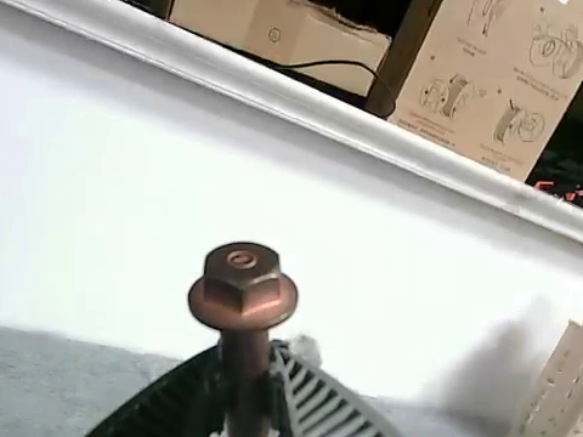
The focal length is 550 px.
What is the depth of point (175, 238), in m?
0.459
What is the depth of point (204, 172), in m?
0.447
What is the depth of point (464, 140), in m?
0.480
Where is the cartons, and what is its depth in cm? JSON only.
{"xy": [485, 67], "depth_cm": 45.9}
